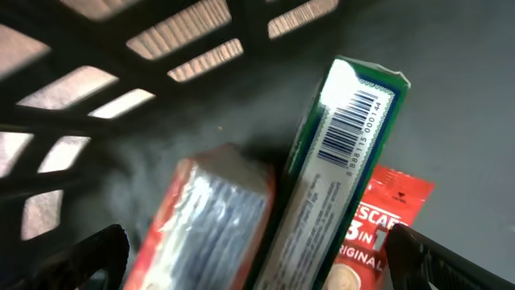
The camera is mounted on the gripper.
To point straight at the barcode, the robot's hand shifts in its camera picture up.
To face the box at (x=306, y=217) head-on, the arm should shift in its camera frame up.
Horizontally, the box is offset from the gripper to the right.
